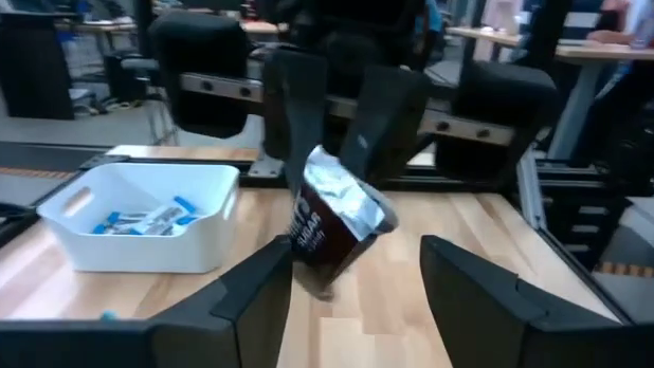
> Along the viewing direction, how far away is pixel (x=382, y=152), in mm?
149mm
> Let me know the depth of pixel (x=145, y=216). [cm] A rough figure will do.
48cm
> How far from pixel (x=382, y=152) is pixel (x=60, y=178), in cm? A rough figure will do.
298cm
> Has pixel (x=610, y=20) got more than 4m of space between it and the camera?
no
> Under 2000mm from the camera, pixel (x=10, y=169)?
no
